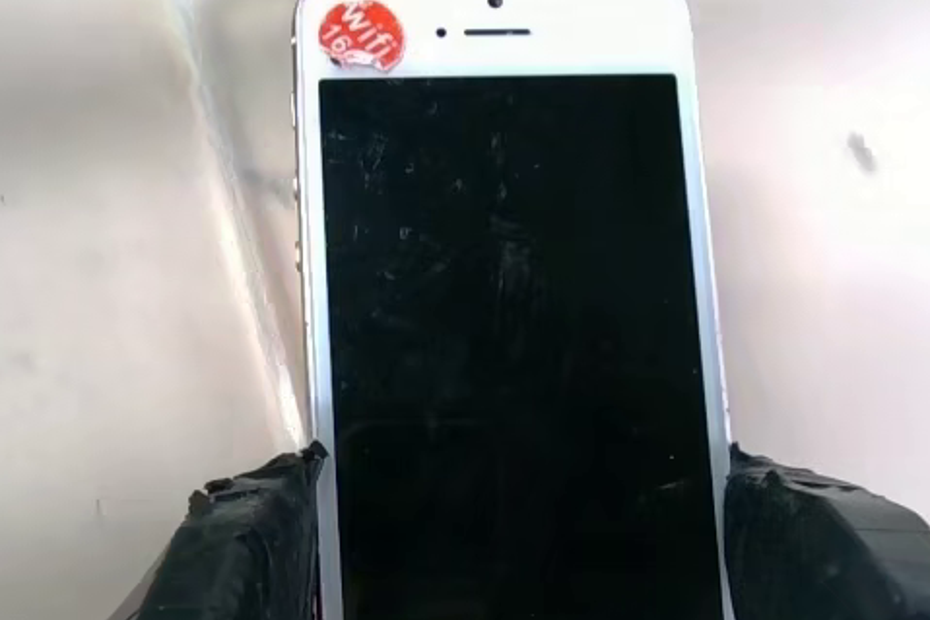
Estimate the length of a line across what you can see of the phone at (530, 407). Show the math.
Real span ~ 5.4 cm
Endpoints: (310, 421), (725, 396)
Apparent span = sqrt((725 - 310)**2 + (421 - 396)**2) = 416 px
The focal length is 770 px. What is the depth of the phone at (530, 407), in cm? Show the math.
Distance = focal length * real span / apparent span = 770 * 5.4 / 416 = 10.0 cm
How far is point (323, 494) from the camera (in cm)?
9.7
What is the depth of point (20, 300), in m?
0.127
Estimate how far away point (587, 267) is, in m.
0.102
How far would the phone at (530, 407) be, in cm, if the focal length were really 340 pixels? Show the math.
Distance = focal length * real span / apparent span = 340 * 5.4 / 416 = 4.4 cm
